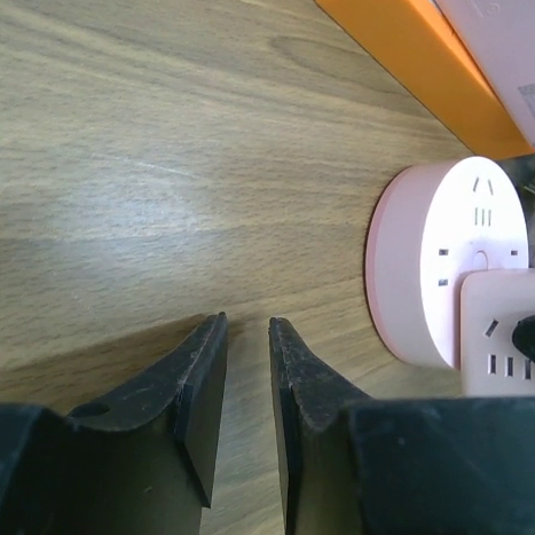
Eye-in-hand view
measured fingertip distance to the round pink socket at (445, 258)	9.0 centimetres.
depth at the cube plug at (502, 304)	17.3 centimetres.
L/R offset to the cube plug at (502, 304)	Right by 9.8 centimetres.
